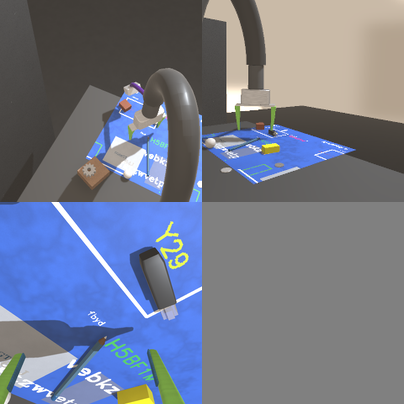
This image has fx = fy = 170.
Could you estimate how far the plug at (159, 282) is from the camera? -> 4 inches
For this image, determine the depth of the pencil at (79, 367). -> 7 inches
Check which of the block at (135, 395) and the surface at (159, 401) is farther from the camera. -> the surface at (159, 401)
between the surface at (121, 215) and the surface at (130, 384) which is further from camera -> the surface at (130, 384)
How far into the scene is the surface at (129, 385), counting from the camera? -> 8 inches
Please report the distance between the lens and the surface at (178, 352). -> 7 inches
If you measured straight from the block at (135, 395) to the plug at (159, 282) with a ruler, what would you get? -> 6 inches
